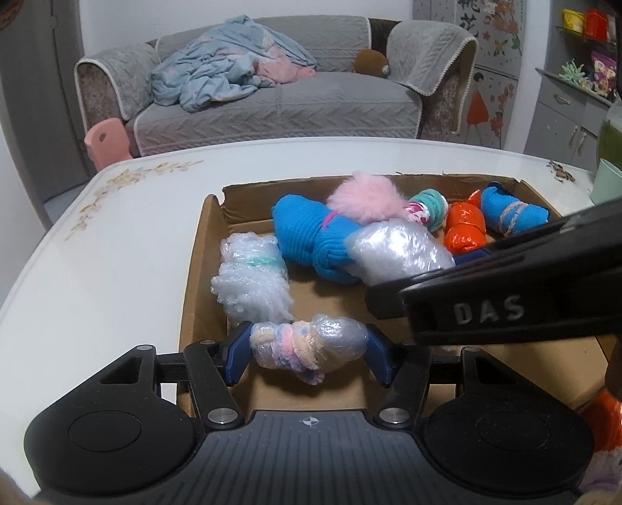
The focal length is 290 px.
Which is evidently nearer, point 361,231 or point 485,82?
point 361,231

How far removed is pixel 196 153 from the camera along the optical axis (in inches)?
16.22

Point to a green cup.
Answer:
(607,183)

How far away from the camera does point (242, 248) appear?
184mm

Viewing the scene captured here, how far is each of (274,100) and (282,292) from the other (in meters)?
1.032

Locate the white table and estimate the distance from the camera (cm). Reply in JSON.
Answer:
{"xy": [117, 241], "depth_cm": 26.6}

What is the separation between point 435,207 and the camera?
238mm

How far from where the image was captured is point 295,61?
121.1 cm

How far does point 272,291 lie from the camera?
16.4cm

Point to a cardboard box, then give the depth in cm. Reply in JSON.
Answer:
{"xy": [202, 249], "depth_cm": 17.6}

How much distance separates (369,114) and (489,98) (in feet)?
2.657

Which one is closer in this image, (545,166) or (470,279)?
(470,279)

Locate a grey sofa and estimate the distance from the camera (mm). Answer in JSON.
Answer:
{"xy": [272, 105], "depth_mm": 969}

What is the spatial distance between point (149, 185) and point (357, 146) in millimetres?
310

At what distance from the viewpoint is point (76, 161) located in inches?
53.82

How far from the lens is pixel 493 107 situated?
1196mm

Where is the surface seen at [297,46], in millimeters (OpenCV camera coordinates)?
(-71, -1132, 1212)

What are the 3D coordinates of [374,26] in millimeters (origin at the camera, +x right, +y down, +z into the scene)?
(347, -1294, 1172)

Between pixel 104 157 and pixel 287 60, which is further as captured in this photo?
pixel 287 60

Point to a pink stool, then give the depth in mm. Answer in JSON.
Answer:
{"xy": [107, 138], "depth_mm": 764}

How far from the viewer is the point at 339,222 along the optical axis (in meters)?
0.200

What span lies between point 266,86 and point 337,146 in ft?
2.921
